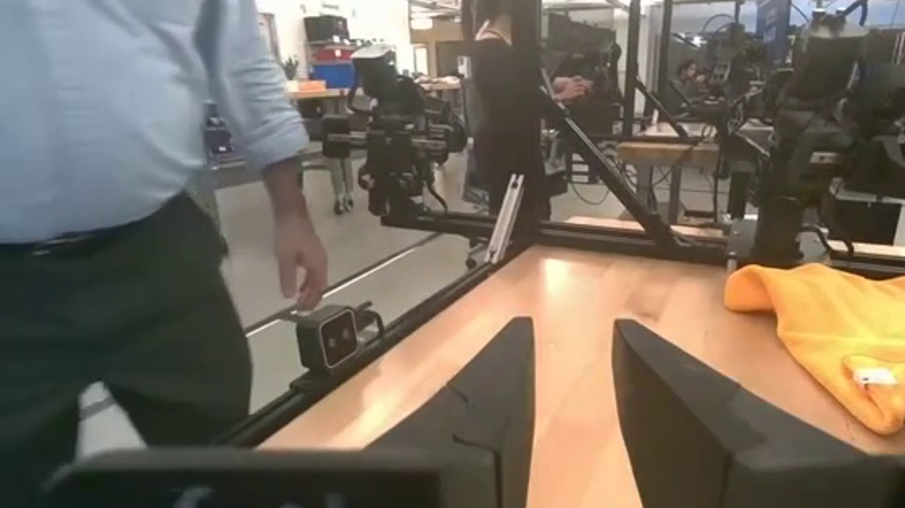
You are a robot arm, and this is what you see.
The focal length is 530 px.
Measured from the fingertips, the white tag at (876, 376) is 0.40 m away.
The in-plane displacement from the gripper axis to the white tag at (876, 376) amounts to 0.27 m to the right and 0.16 m down.
